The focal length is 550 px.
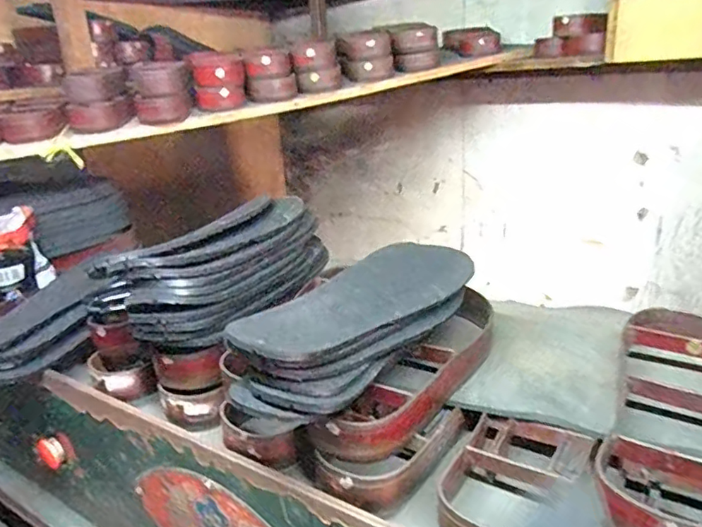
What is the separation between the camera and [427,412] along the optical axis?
474mm

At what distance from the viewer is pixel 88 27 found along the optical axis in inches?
40.78

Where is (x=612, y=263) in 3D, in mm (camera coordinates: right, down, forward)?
(696, -1, 1467)

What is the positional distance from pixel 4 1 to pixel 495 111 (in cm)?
113.7

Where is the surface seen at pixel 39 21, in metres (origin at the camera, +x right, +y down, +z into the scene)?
(-0.642, -0.499, 1.138)

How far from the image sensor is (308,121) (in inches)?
71.93

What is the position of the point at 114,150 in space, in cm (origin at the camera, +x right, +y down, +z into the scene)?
(-53.9, -25.8, 125.7)

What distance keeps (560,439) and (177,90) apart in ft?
2.544

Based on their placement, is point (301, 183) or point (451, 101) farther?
point (301, 183)

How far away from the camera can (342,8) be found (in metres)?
1.486

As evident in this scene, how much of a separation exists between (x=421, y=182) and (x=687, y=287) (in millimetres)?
765

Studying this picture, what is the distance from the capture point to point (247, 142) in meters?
1.858

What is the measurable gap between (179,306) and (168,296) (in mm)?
14

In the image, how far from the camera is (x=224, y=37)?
1778 millimetres

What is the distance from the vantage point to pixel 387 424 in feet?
1.439

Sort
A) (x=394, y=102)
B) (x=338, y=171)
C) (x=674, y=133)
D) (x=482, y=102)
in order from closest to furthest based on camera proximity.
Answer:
(x=674, y=133) < (x=482, y=102) < (x=394, y=102) < (x=338, y=171)

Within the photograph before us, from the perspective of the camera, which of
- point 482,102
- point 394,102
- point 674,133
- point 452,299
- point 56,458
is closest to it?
point 452,299

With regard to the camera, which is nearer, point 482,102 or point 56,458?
point 56,458

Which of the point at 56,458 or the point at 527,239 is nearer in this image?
the point at 56,458

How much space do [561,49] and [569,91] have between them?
0.266 meters

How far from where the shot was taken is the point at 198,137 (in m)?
1.773

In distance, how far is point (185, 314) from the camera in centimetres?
51.5

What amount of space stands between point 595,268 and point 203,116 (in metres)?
1.110
